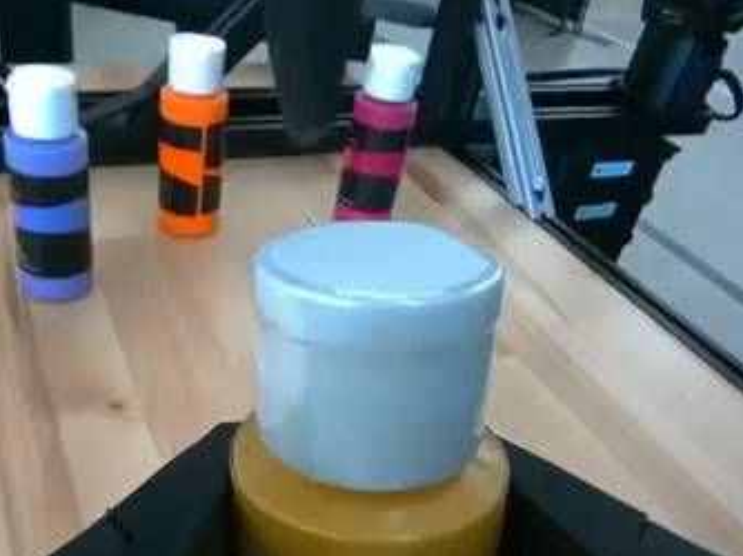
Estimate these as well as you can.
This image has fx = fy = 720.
**Is the purple bottle at <47, 145> more than 0.01 m in width? Answer in JSON.**
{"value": true}

**How much jaw opening does the orange-bodied bottle at <190, 98> require, in metres? Answer in JSON.**
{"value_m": 0.030}

**Quick one: depth of the orange-bodied bottle at <190, 98>, in metres? Answer in JSON.**
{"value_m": 0.345}

**How much length does the purple bottle at <47, 145> have, in metres? Answer in JSON.**
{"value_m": 0.102}

**From this vantage point, how far off is the pink-bodied bottle at <383, 112>, in metres? Answer in JSON.**
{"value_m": 0.375}

**How long is the orange-bodied bottle at <190, 98> in actual size, in metres? Answer in JSON.**
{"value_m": 0.100}

